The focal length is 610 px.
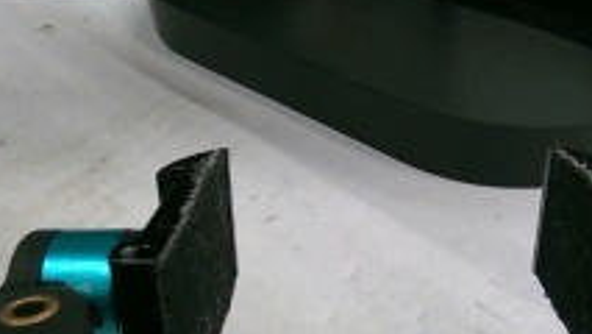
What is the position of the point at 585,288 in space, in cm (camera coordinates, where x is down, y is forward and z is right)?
(1.9, 9.1, 4.6)

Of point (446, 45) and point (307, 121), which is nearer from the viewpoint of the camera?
point (307, 121)

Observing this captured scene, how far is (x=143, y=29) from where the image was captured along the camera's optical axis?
0.365 m

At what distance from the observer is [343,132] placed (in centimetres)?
26.7

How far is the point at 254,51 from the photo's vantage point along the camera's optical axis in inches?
11.15

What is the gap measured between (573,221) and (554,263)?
0.011 m

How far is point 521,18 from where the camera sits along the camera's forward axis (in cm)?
33.2

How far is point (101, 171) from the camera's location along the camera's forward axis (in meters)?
0.264

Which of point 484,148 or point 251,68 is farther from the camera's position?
point 251,68

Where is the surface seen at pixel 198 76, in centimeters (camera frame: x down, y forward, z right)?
(-4.5, 31.8, -4.9)

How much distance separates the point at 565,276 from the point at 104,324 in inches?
2.86

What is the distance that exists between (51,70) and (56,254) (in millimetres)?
277

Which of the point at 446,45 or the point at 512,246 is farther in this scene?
the point at 446,45

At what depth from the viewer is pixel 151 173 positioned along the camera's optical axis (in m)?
0.259

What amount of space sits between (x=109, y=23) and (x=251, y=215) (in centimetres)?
19.8

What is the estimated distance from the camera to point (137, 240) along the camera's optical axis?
8.2 cm

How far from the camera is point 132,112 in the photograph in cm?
29.8

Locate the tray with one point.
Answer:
(473, 48)
